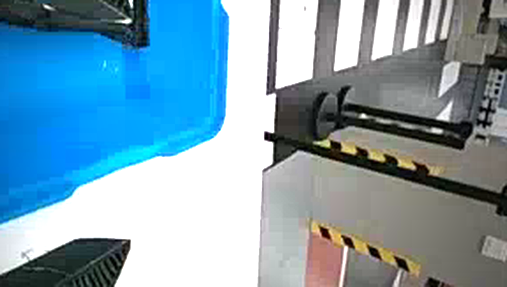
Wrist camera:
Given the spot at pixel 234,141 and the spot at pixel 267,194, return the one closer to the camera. The spot at pixel 234,141.
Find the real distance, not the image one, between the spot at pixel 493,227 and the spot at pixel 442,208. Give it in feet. 0.9 feet.
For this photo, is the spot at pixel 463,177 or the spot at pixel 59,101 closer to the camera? The spot at pixel 59,101.
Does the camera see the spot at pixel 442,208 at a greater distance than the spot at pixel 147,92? Yes.
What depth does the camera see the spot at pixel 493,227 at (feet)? 6.8 feet.
